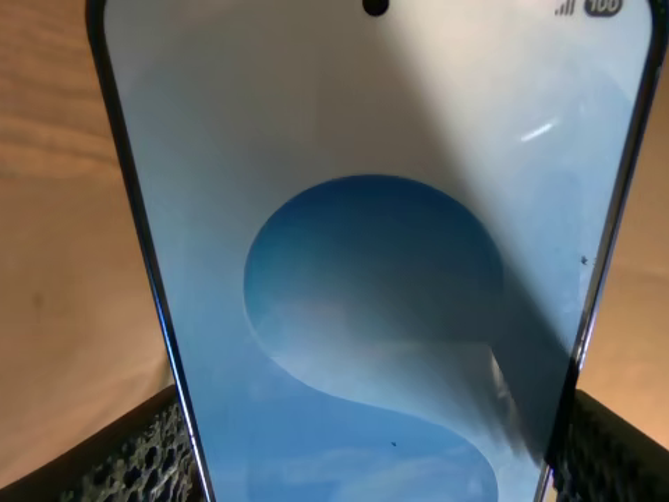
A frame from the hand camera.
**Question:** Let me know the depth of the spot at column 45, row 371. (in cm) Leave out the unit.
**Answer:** 32.2

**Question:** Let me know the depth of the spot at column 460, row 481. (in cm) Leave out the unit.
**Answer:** 10.0

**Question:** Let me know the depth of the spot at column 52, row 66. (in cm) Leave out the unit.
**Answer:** 26.9

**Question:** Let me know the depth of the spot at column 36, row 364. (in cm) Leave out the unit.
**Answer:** 31.5

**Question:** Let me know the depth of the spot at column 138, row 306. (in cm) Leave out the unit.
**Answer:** 39.6

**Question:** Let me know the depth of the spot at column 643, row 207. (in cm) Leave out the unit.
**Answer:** 74.5

